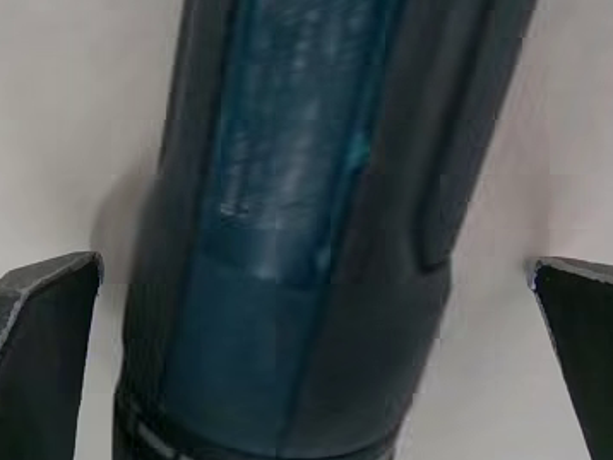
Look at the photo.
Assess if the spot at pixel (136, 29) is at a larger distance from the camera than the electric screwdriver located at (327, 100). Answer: Yes.
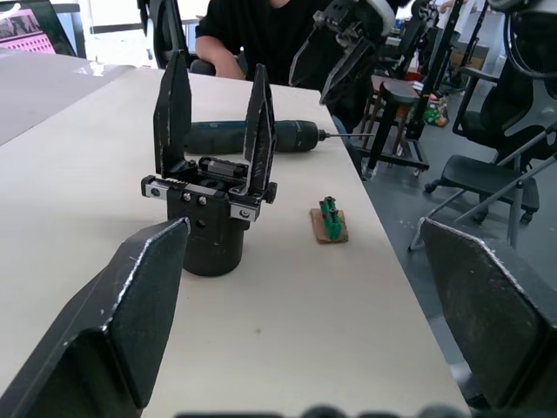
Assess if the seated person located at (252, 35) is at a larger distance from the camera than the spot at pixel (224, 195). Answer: Yes.
